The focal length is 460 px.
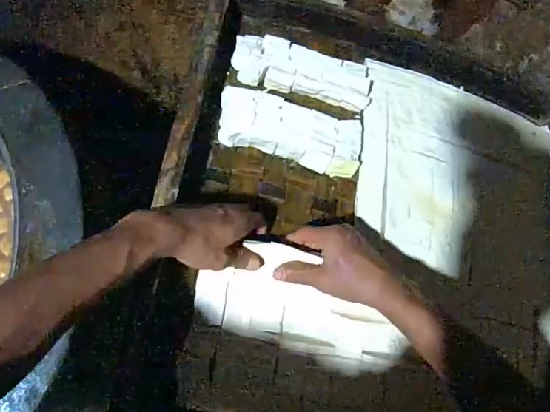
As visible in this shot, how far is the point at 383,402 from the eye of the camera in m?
0.491

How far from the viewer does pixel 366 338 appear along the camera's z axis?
0.516m

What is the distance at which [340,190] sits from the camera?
601 mm

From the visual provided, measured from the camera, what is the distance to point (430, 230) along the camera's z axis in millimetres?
584

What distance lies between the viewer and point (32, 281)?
1.004 feet

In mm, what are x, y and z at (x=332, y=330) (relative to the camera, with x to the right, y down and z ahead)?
(69, 142, 514)

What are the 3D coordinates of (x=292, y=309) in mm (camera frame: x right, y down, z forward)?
(21, 118, 510)

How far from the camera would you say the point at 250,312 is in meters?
0.504

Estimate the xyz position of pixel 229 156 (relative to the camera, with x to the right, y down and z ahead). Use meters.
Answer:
(-0.056, -0.064, 0.579)

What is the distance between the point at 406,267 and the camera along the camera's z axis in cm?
57.1

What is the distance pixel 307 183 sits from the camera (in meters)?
0.593

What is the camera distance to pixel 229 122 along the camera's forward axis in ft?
1.871
